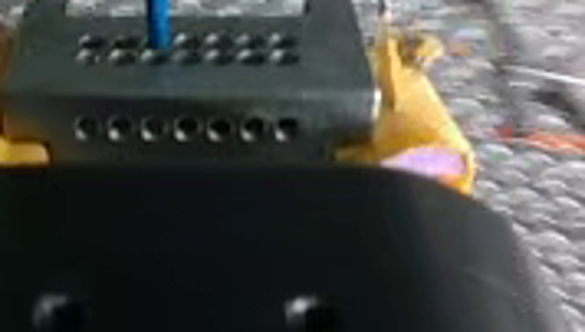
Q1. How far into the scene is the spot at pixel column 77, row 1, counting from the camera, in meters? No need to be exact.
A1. 0.47

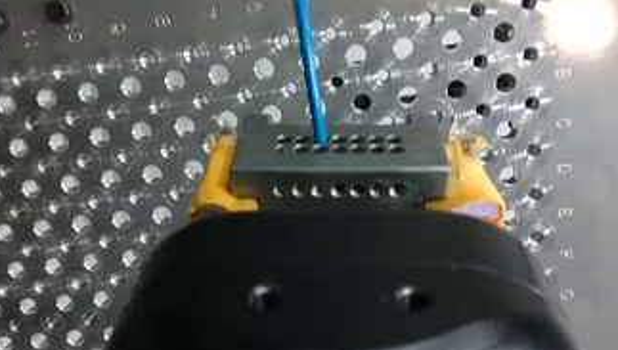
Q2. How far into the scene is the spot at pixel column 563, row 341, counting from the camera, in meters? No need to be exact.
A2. 0.08

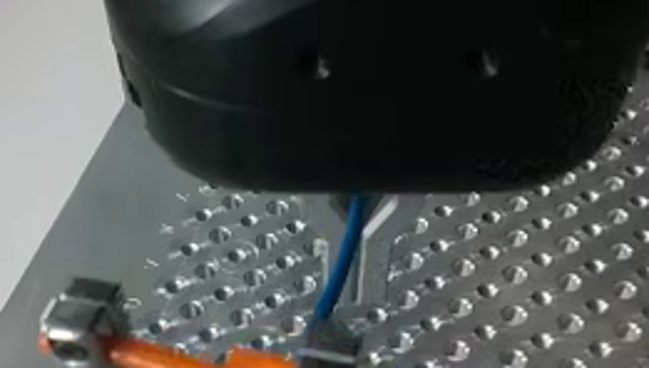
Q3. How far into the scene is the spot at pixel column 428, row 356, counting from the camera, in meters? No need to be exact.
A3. 0.27

